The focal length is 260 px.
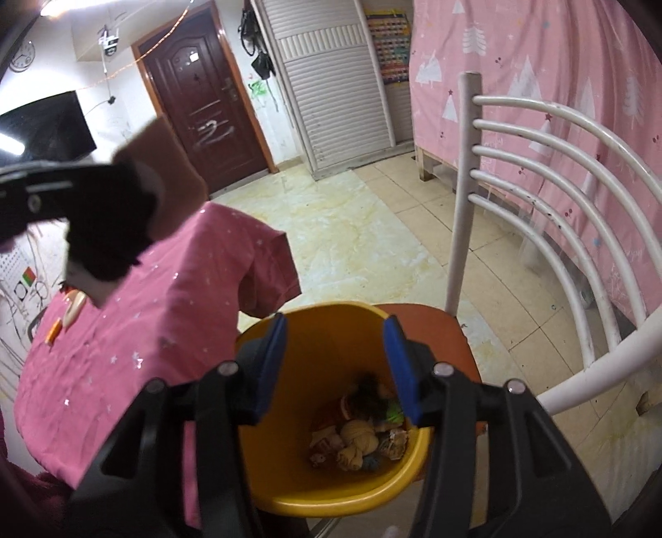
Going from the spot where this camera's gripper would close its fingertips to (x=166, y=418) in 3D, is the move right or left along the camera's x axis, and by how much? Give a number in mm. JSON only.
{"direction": "left", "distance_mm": 50}

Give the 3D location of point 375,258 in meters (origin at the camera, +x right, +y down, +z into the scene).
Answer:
(0.195, -0.017, 1.244)

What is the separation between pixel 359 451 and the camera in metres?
0.300

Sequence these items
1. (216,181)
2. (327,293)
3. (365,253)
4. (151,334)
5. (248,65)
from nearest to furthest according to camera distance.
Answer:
(151,334) → (327,293) → (365,253) → (248,65) → (216,181)

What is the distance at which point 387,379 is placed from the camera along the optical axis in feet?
1.161

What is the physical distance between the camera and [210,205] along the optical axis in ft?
1.057

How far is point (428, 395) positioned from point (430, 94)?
1.525 m

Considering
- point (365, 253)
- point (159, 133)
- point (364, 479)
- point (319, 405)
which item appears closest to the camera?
point (159, 133)

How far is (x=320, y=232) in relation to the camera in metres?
1.507

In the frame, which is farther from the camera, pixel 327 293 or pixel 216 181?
pixel 216 181

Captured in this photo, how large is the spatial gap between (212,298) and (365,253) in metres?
1.080

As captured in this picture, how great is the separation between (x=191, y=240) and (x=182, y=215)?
0.684 ft

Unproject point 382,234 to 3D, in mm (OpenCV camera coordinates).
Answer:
(255, -145, 1355)

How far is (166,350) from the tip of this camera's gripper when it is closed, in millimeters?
142

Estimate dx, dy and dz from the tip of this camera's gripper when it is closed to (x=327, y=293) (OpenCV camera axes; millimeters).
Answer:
(-40, 108, 1028)

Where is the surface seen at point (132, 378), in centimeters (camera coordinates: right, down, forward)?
(-15.3, 8.9, 13.1)

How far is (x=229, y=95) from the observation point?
1909mm

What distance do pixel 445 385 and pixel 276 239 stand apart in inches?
15.53

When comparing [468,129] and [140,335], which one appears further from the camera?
[468,129]

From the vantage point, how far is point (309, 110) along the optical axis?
5.467 ft

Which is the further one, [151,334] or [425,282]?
[425,282]

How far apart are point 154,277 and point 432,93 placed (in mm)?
1483

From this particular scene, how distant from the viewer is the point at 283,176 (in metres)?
2.338

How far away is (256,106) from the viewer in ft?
6.609

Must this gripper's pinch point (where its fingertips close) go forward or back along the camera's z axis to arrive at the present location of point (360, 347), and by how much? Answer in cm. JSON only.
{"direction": "forward", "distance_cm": 20.0}

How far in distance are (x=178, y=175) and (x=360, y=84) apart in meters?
2.052

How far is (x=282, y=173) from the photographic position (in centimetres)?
240.1
